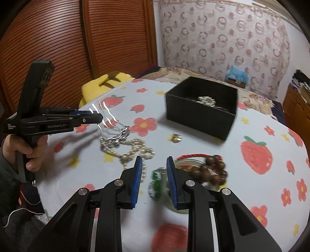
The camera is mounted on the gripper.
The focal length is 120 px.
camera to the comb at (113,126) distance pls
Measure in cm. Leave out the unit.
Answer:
24.5
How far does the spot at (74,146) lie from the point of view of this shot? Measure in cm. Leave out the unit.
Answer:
20.9
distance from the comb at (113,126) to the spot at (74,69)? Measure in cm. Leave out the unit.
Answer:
75.6
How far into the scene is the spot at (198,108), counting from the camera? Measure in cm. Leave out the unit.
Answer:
18.2
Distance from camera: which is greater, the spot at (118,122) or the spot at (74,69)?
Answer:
spot at (74,69)
